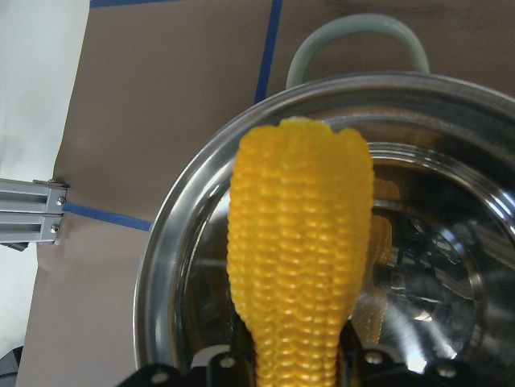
What's the image-vertical offset of the corn seen at (302, 179) from the gripper's line in the wrist camera in cm? Answer in a sentence.
You need 6.7 centimetres up.

Let me know the depth of the corn seen at (302, 179). In cm, please. Answer in a sentence.
It's roughly 11.8 centimetres from the lens.

